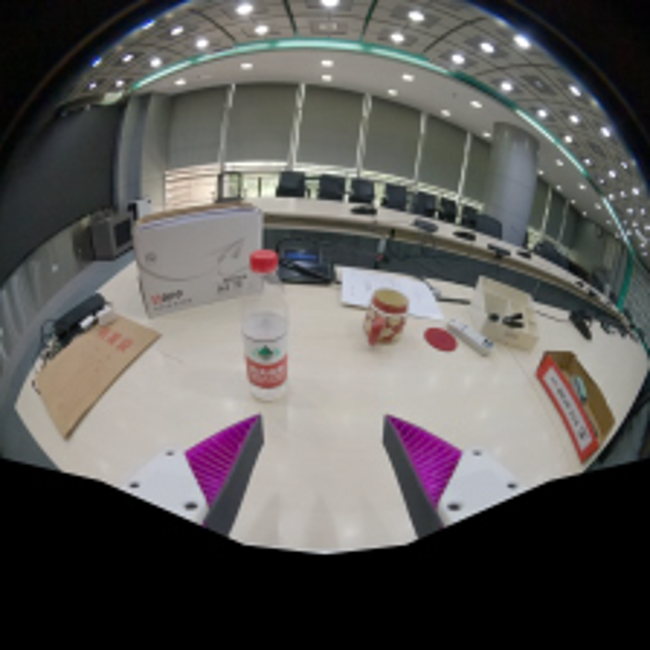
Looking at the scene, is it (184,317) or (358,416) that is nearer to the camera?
(358,416)

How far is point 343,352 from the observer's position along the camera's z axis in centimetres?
49.8

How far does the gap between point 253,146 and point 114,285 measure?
15.688 ft

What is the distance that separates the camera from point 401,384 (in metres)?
0.44

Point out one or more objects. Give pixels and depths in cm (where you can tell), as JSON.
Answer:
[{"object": "small patterned cup", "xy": [387, 314], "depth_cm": 49.6}, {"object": "flat brown board", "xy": [94, 369]}, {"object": "wide pale tabletop", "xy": [349, 393], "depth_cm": 41.0}, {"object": "big white carton", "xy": [198, 253], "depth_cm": 50.0}, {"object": "clear plastic bottle", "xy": [265, 323]}, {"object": "small flat red round", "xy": [442, 340], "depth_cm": 56.6}]

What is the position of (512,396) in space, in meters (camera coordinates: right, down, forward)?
(0.404, 0.158, 0.423)

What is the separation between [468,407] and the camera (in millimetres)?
397

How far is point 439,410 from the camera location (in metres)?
0.39

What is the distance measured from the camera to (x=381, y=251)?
214.0cm

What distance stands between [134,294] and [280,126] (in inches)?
195.90

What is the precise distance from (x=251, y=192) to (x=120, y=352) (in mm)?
5017

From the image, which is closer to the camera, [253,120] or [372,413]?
[372,413]

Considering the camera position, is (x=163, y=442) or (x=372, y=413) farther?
(x=372, y=413)

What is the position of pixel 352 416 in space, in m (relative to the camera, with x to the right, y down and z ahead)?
(0.040, 0.143, 0.371)

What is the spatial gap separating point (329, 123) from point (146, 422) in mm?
5547

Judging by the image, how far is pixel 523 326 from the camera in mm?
526

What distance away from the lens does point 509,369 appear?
0.49m

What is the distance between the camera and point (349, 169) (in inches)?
180.99
